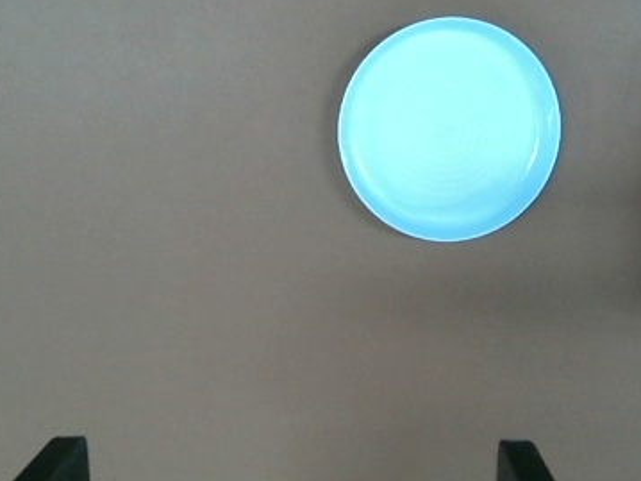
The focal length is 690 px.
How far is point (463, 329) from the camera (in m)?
0.62
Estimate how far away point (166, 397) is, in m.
0.63
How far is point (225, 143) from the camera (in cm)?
59.1
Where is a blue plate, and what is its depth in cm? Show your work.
Position in the image: (450, 109)
Edge pixels: (449, 18), (449, 240)
Size in pixels = 240 - 18 = 222 px
True size ≈ 18.3 cm
Depth = focal length * true size / size in pixels = 690 * 18.3 / 222 = 56.9 cm
